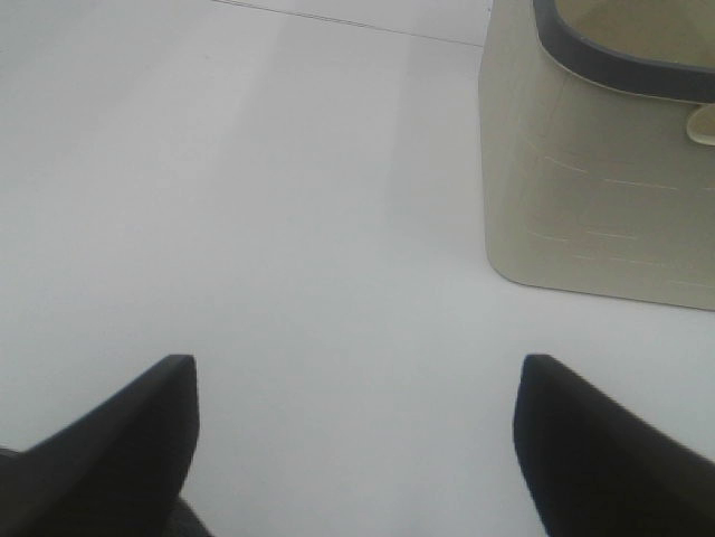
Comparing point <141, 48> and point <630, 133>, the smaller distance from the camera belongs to point <630, 133>.
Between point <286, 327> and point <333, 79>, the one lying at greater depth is point <333, 79>.
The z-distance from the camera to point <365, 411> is 14.6 inches.
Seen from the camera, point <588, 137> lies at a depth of 12.8 inches.
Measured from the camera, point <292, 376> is 15.1 inches away.
